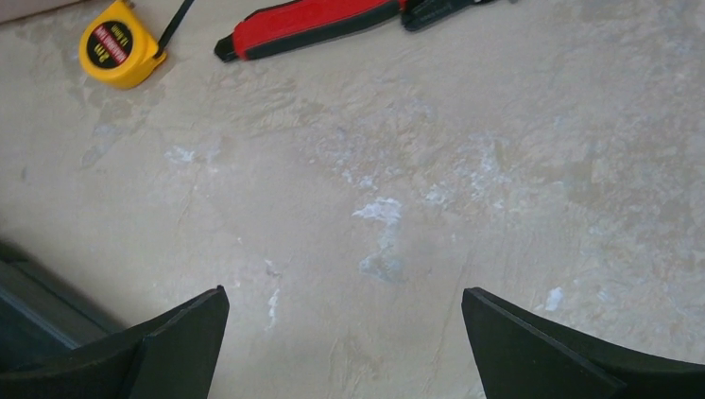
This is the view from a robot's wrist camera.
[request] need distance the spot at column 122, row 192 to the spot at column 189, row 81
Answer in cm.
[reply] 10.1 centimetres
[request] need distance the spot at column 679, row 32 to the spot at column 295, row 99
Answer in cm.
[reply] 26.7 centimetres
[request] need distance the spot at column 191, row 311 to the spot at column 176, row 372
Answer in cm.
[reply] 1.6 centimetres
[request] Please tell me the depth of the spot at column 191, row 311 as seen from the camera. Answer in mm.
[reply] 111 millimetres
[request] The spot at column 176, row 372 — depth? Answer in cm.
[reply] 10.1 centimetres
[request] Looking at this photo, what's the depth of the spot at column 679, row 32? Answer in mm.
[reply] 271 millimetres
